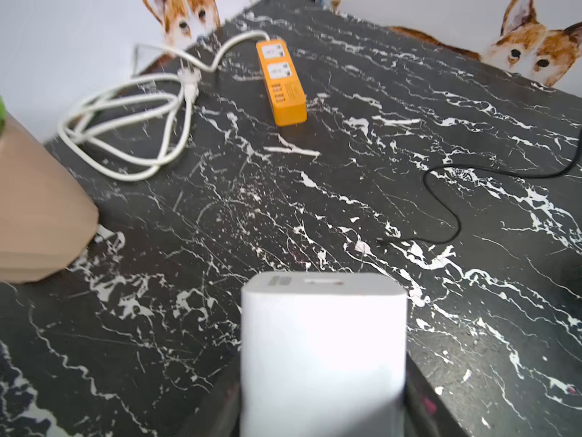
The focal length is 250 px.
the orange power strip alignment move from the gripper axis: 5.1 cm to the left; 6.9 cm up
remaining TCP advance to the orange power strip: 32.9 cm
